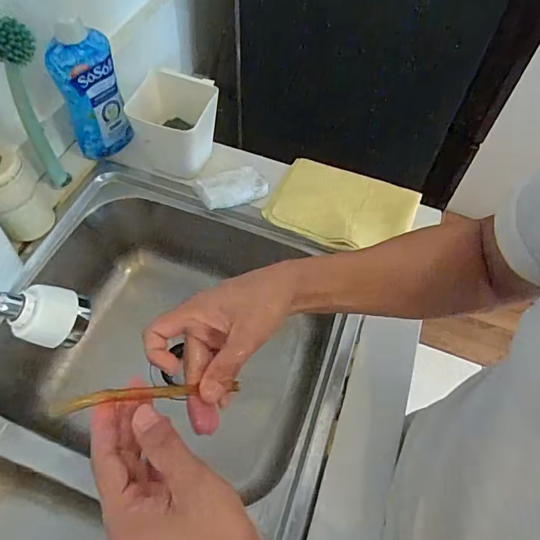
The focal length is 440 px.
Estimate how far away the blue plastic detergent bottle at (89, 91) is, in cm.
66.3
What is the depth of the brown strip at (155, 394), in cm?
32.1
